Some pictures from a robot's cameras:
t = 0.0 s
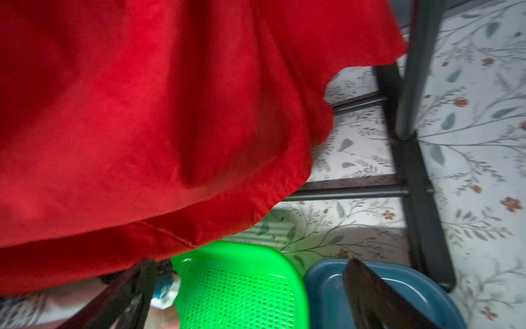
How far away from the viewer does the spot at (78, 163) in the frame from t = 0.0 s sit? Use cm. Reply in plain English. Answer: It's roughly 11.9 cm from the lens.
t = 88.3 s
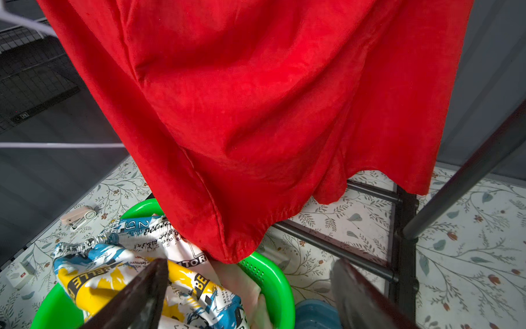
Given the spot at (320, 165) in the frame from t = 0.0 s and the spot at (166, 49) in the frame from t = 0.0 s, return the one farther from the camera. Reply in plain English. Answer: It's the spot at (320, 165) in the frame from t = 0.0 s.
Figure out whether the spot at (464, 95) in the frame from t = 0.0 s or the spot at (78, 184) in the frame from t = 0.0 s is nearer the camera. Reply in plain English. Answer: The spot at (78, 184) in the frame from t = 0.0 s is closer to the camera.
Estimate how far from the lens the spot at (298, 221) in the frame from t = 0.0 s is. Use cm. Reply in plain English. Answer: That's 37.3 cm.
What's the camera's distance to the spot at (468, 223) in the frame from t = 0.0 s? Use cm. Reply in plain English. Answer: 27.1 cm, roughly.
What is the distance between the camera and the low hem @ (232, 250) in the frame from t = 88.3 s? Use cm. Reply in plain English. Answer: Its depth is about 30.8 cm.
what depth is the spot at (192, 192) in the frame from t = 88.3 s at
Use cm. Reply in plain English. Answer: Around 25.8 cm.
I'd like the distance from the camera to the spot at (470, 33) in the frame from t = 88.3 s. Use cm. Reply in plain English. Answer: The spot at (470, 33) in the frame from t = 88.3 s sits about 36.0 cm away.
